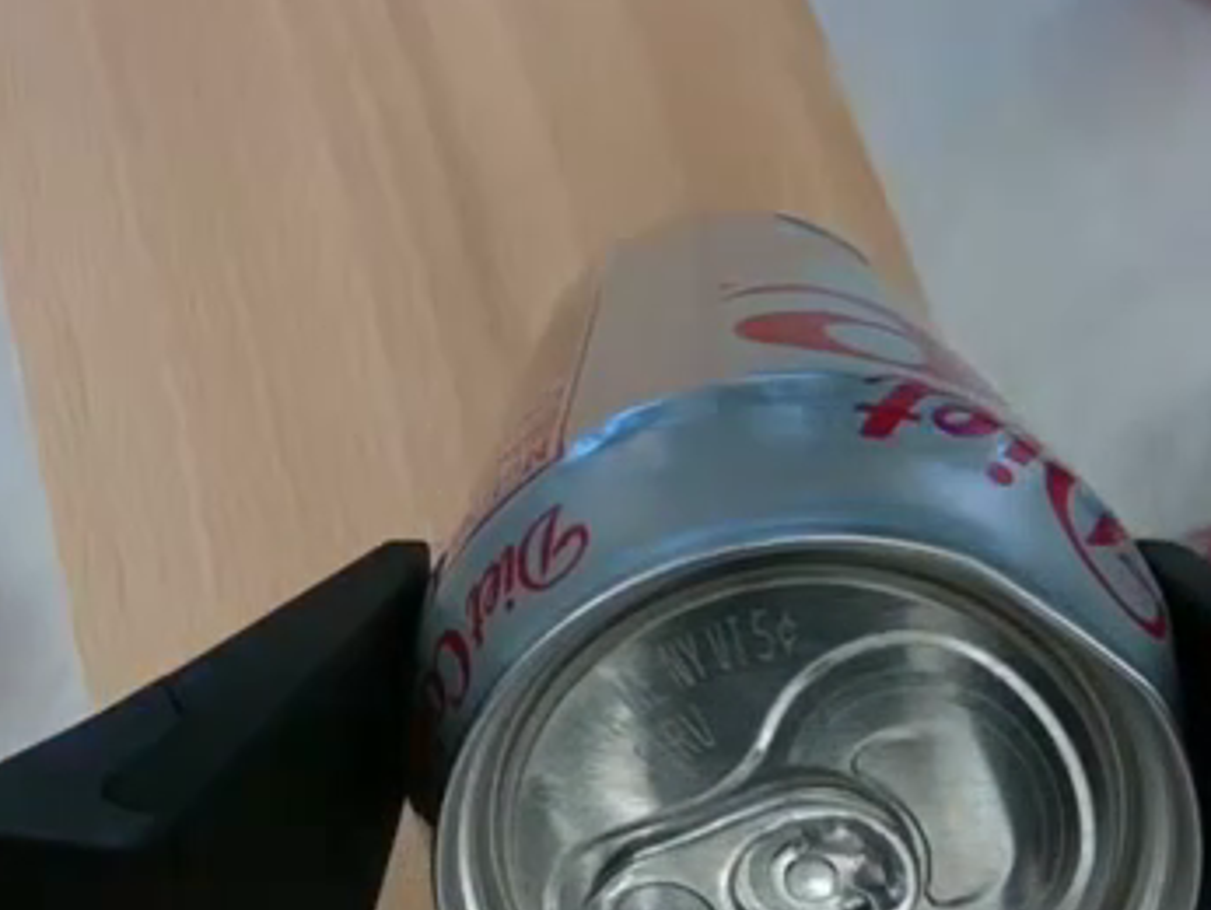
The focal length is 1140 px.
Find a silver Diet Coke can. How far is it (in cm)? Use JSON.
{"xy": [810, 799], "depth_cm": 8.2}
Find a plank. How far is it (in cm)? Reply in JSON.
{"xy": [383, 29], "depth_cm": 26.2}
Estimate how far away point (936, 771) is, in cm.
8.1
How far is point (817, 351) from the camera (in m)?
0.100
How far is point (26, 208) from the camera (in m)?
0.239
